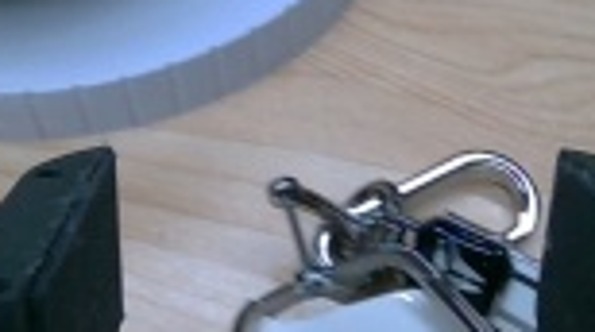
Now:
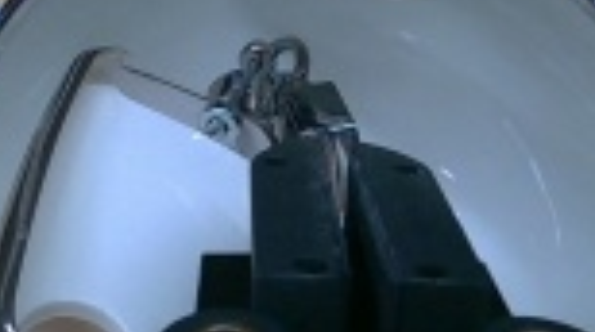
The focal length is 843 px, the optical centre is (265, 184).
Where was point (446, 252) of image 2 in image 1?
on the gripper
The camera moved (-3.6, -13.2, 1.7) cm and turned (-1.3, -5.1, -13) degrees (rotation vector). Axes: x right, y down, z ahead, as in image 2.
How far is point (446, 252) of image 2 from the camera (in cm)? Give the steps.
Match in image 1: it moves with the camera, so can't triangulate
Depth by eye ≈ 8.3 cm
